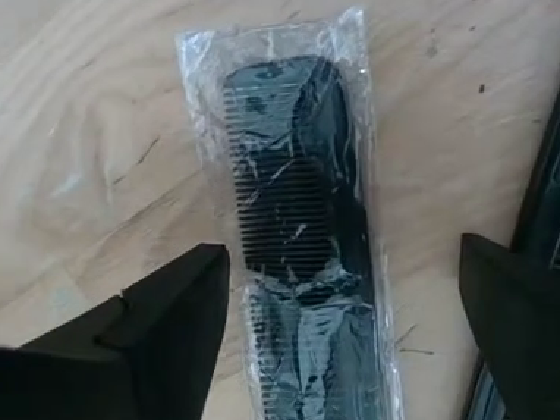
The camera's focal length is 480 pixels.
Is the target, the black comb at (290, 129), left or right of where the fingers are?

left

